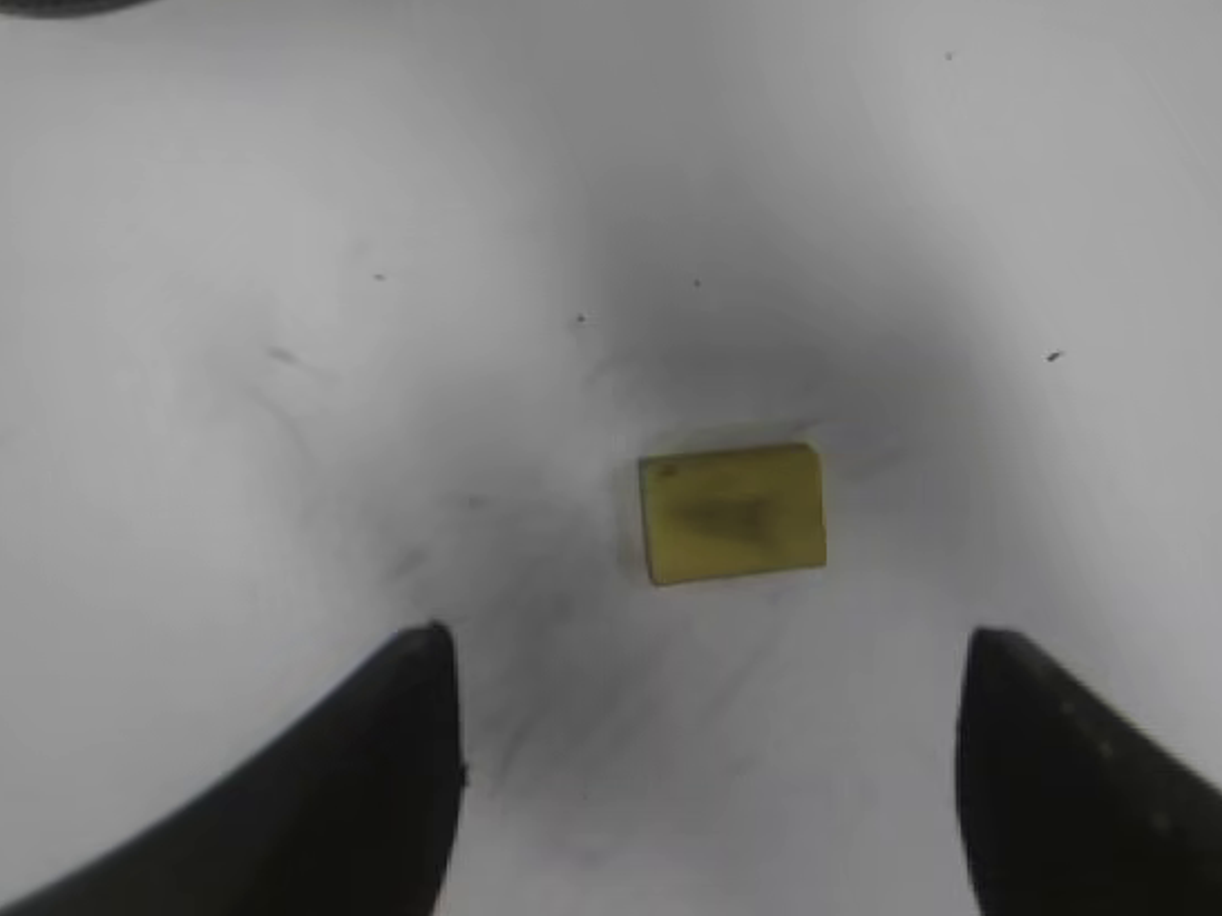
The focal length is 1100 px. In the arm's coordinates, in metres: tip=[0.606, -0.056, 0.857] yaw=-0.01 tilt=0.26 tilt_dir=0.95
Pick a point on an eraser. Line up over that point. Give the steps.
Eraser: pixel (733, 514)
Going straight down, the gripper lands at: (636, 529)
Offset right in the image ~ 0.017 m
Offset up in the image ~ 0.002 m
Image right, in the arm's axes = (cos(yaw), sin(yaw)) = (cos(-0.01), sin(-0.01)) = (1.000, -0.010)
Image up, in the arm's axes = (-sin(yaw), cos(yaw)) = (0.010, 1.000)
Move = offset right * image right + offset up * image up = 0.017 * (1.000, -0.010) + 0.002 * (0.010, 1.000) = (0.017, 0.002) m
New position = tip + move = (0.606, -0.056) + (0.017, 0.002) = (0.623, -0.054) m
Length of the move = sqrt(0.017**2 + 0.002**2) = 0.017 m
Lined up to begin with (within 0.02 m)? 0.017 < 0.02, so yes
